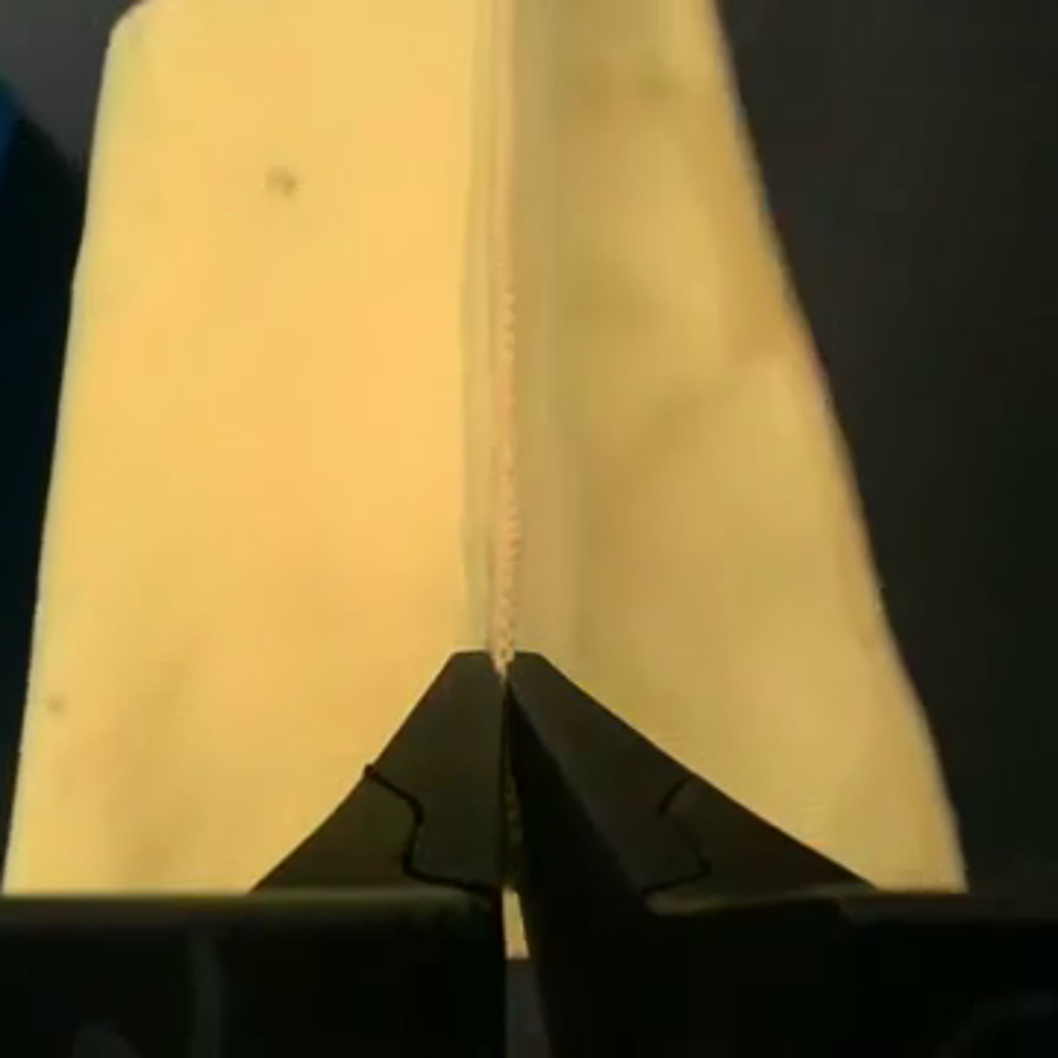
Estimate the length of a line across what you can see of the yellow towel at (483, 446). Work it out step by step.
Actual size ≈ 19.5 cm
Edge pixels: (57, 446), (839, 446)
Size in the image = 839 − 57 = 782 px
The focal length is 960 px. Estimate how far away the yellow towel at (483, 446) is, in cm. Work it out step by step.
Depth = focal length × actual size ÷ size in the image = 960 × 19.5 ÷ 782 = 23.9 cm
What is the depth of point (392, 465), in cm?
22.8
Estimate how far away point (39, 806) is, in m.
0.213
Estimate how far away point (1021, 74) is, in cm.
23.5
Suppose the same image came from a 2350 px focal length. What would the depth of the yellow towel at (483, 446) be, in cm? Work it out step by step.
Depth = focal length × actual size ÷ size in the image = 2350 × 19.5 ÷ 782 = 58.6 cm
